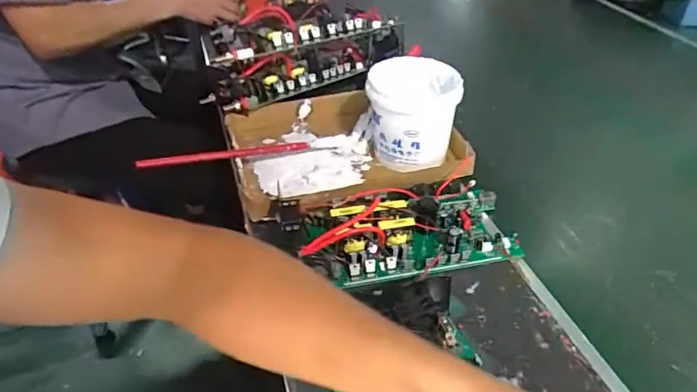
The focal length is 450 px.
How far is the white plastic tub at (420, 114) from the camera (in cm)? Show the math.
Edges: (407, 55), (407, 172)
True span ≈ 16.1 cm
Span in pixels = 172 - 55 = 117 px
Depth = focal length * true span / span in pixels = 450 * 16.1 / 117 = 61.9 cm
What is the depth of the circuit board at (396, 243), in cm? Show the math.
Edges: (296, 253), (492, 220)
True span ≈ 23.3 cm
Span in pixels = sqrt((492 - 296)^2 + (253 - 220)^2) = 199 px
Depth = focal length * true span / span in pixels = 450 * 23.3 / 199 = 52.7 cm
